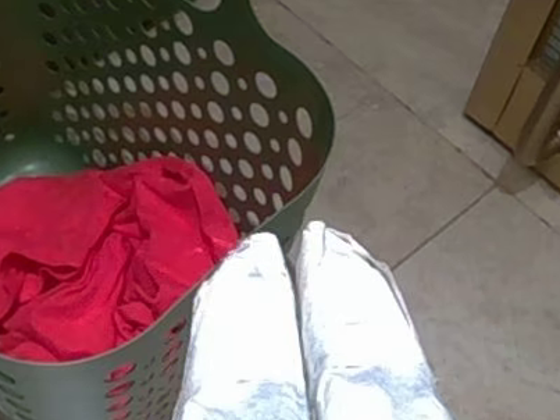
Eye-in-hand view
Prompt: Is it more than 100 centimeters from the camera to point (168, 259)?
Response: no

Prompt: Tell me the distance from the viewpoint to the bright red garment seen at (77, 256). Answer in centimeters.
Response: approximately 71.9 centimeters

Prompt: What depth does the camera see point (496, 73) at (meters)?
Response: approximately 0.895 meters

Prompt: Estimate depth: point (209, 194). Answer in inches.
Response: approximately 27.8 inches

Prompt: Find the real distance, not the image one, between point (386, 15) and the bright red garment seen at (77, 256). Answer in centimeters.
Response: approximately 49.7 centimeters

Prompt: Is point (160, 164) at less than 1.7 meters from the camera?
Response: yes

